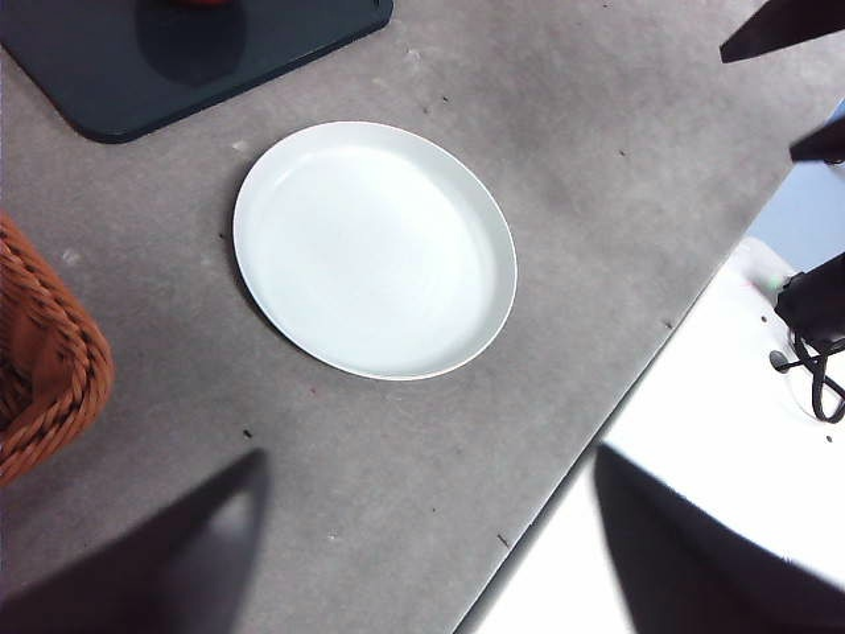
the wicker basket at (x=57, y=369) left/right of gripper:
left
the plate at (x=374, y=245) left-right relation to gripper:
left
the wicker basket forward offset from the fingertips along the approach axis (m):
0.129
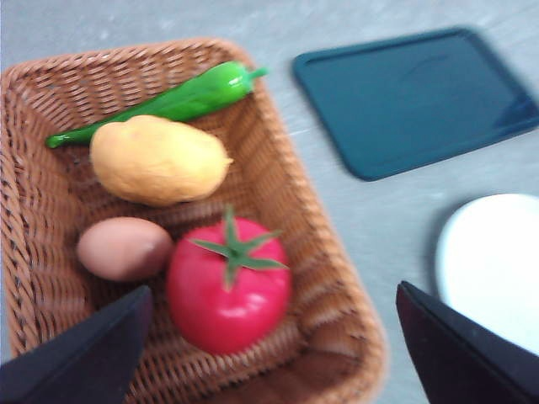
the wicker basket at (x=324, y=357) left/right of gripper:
right
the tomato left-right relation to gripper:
left
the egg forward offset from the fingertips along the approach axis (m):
0.117
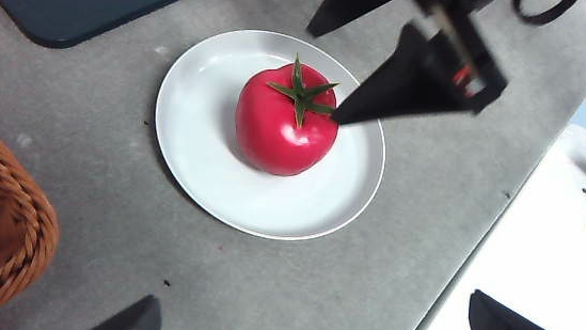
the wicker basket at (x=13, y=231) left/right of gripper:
left
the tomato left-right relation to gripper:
left
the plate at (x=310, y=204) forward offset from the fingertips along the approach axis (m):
0.250
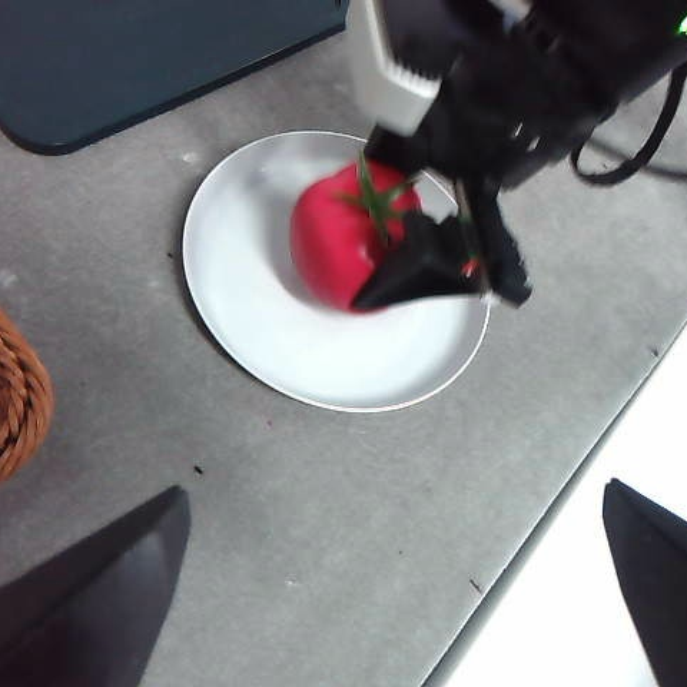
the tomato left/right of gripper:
left
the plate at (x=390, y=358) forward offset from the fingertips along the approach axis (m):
0.252
